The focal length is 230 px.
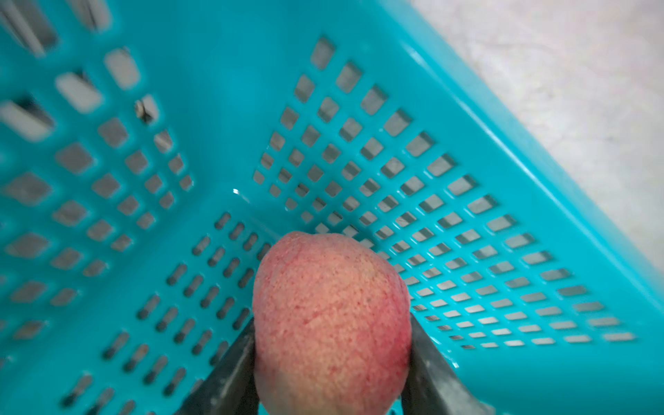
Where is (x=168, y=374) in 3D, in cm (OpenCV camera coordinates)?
(-6.6, 6.7, 9.4)

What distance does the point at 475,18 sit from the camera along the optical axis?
0.235 feet

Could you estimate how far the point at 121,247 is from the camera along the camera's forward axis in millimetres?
89

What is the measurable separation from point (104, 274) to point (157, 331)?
0.096 feet

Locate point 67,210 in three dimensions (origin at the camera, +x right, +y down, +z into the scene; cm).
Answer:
(-7.6, 0.3, 6.6)

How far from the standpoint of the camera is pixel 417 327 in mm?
83

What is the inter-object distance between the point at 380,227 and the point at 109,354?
0.118 m

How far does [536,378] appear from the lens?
0.398ft

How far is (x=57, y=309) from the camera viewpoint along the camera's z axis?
0.080 m

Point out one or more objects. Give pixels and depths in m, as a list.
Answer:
- teal basket [467,125]: 0.071 m
- pink-red peach [330,305]: 0.068 m

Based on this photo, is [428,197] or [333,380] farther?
[428,197]

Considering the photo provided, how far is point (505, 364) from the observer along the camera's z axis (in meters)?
0.131

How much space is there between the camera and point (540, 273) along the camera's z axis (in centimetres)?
9.4

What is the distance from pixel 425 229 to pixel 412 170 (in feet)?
0.108

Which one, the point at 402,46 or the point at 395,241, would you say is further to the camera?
the point at 395,241

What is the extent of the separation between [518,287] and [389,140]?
8.7 cm

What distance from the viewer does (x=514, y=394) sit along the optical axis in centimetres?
12.6
